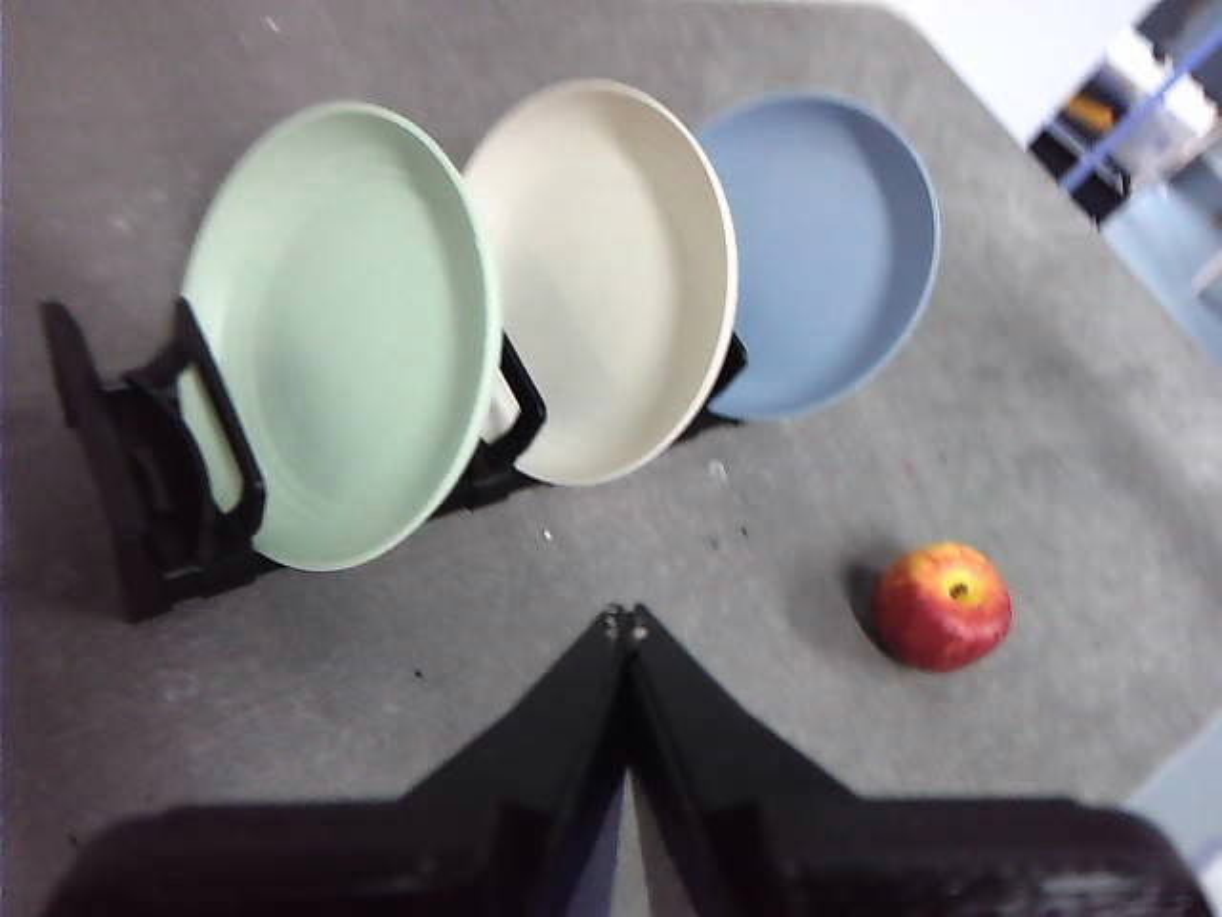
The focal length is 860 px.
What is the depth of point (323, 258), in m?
0.412
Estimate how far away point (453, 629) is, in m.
0.436
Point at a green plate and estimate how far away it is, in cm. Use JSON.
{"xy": [337, 285], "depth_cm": 40.8}
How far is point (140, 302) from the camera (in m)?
0.470
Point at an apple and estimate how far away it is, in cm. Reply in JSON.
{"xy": [944, 612], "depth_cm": 48.5}
